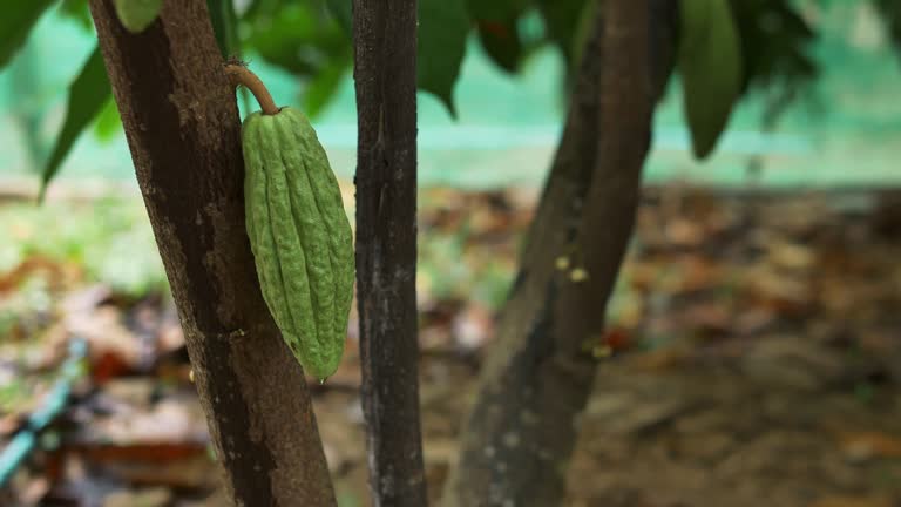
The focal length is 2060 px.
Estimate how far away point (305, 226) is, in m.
1.275
